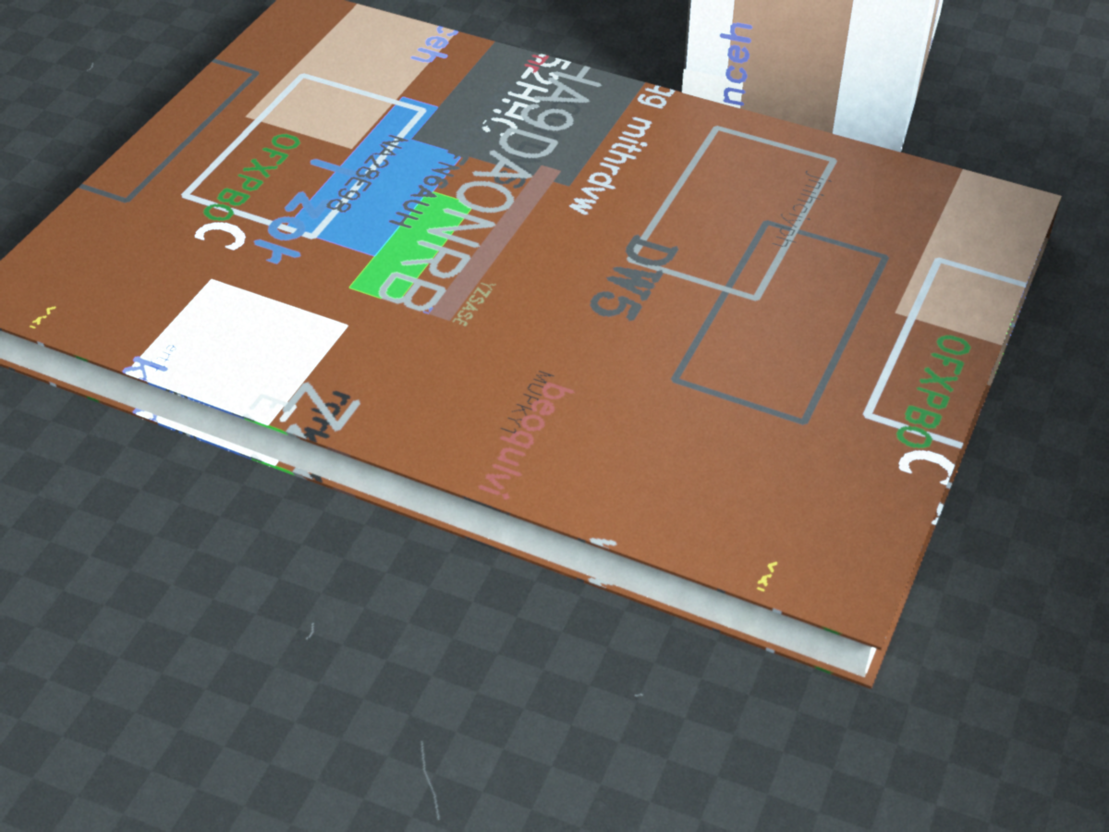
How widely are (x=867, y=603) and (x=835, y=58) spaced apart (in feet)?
0.558

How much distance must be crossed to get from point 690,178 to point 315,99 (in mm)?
104

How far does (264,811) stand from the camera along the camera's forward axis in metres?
0.308

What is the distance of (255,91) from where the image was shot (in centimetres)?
44.2

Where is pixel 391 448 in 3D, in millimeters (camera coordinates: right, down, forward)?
(-35, 7, 353)

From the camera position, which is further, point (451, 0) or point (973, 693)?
point (451, 0)

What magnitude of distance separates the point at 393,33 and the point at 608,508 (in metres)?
0.183

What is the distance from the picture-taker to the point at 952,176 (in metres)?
0.419

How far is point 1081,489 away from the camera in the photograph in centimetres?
36.5

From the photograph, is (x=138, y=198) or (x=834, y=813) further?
(x=138, y=198)

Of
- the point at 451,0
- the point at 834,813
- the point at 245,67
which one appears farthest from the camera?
the point at 451,0

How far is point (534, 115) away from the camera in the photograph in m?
0.435

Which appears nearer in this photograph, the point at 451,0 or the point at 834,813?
the point at 834,813

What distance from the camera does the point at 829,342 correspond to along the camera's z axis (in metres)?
0.376

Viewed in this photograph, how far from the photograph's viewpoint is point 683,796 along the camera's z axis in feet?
1.021

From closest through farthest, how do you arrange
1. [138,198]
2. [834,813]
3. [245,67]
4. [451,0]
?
[834,813] → [138,198] → [245,67] → [451,0]

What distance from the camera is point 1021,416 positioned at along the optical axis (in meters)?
0.380

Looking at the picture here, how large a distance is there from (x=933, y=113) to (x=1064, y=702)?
0.641ft

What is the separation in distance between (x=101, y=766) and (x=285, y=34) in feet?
0.745

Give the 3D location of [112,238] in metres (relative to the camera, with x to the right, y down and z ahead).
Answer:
(-0.107, -0.043, 0.400)

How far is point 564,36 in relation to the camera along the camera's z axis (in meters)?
0.486

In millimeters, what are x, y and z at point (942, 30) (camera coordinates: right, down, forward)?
(115, -115, 490)
